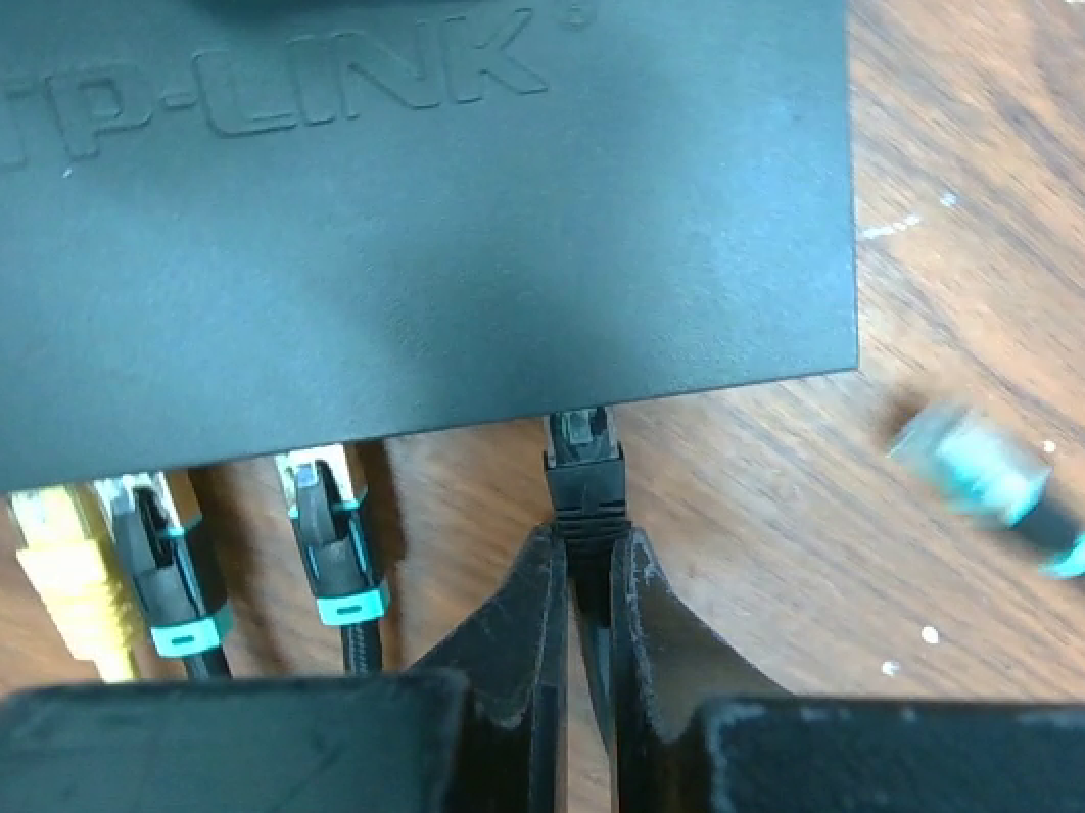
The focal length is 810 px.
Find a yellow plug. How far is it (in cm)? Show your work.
Pixel: (70, 560)
Edge pixels: (42, 599), (118, 569)
Span in pixels = sqrt((118 - 42)^2 + (599 - 569)^2) = 82 px
True span ≈ 1.3 cm
Depth = focal length * true span / span in pixels = 810 * 1.3 / 82 = 12.8 cm
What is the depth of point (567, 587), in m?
0.12
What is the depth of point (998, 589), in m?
0.16
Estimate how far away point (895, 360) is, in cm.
14.7
